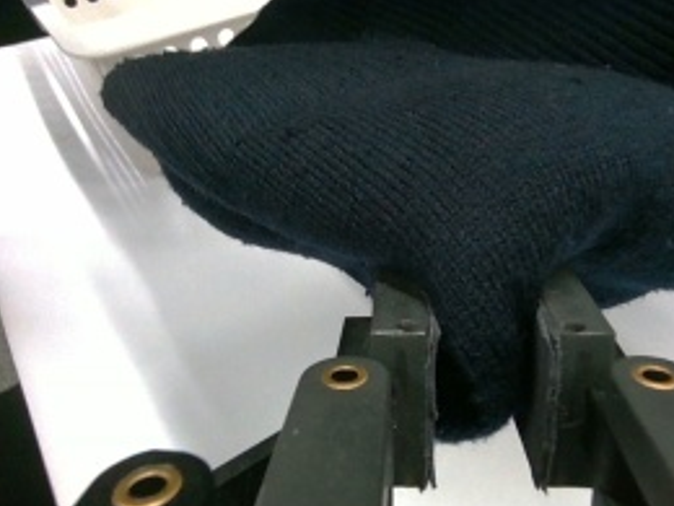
distance camera pixel x=55, y=395
Roughly is fine.
=> The estimated depth of pixel x=55, y=395 from the camera is 0.25 metres.
What is the Euclidean distance between pixel x=548, y=250 and pixel x=333, y=224? Roughly is fine.
=> Straight-line distance, pixel x=548, y=250 to pixel x=333, y=224: 0.04 metres.
Compare the depth of pixel x=84, y=325 and pixel x=333, y=224. Which is farther?
=> From the camera's viewpoint, the farther of pixel x=84, y=325 and pixel x=333, y=224 is pixel x=84, y=325.
